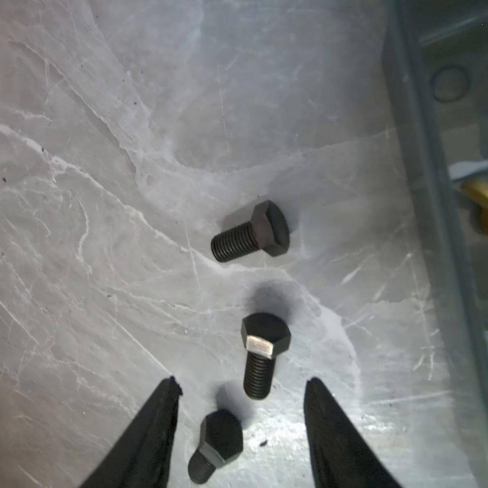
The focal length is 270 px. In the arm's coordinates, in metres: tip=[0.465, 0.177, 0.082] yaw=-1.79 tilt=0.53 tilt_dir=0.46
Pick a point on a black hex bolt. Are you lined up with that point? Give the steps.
Black hex bolt: at (264, 232)
Where the gripper would land: (268, 341)
Gap right in the picture ≈ -0.002 m
Gap up in the picture ≈ 0.051 m
Picture right, in the arm's axes = (cos(yaw), sin(yaw)) = (cos(-1.79), sin(-1.79)) = (-0.217, -0.976)
Picture up, in the arm's axes = (-sin(yaw), cos(yaw)) = (0.976, -0.217)
Move = gap right · picture right + gap up · picture up = -0.002 · (-0.217, -0.976) + 0.051 · (0.976, -0.217) = (0.050, -0.009) m
Target = tip + move = (0.465, 0.177) + (0.050, -0.009) = (0.515, 0.168) m
Distance to move = √(0.050² + (-0.009)²) = 0.051 m
Lined up (within 0.02 m)? 0.051 ≥ 0.02, so no
